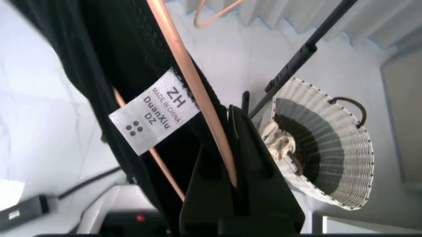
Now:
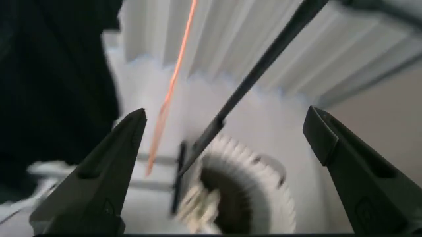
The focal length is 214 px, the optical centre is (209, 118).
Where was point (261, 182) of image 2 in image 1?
[335, 124]
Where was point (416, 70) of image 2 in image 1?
out of view
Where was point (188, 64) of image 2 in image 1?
[249, 11]
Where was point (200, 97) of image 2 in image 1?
[261, 47]
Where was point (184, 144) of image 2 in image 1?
[247, 95]
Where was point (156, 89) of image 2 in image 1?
[216, 41]
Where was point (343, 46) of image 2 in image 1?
out of view
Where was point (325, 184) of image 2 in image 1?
[400, 135]
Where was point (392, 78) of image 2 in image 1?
out of view
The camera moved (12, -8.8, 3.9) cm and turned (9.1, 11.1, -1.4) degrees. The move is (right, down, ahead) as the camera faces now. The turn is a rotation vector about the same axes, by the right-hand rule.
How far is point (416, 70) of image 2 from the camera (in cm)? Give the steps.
In image 1: out of view, so can't triangulate
Depth ≈ 101.7 cm
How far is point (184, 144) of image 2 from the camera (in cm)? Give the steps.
In image 1: (247, 95)
Lens distortion: small
Corrected for the turn = (247, 95) rotated by (-9.1, -11.1, 1.4) degrees = (205, 130)
Disparity in x = 205 - 184 = 21 px
Pixels from centre = 205 - 209 = -4 px
Depth = (focal length × move right - pixels from centre × move ahead) / disparity = (214 × 12 - (-4) × 3.9) / 21 = (2568 - (-15.6)) / 21 = 2583.6 / 21 = 123.0 cm
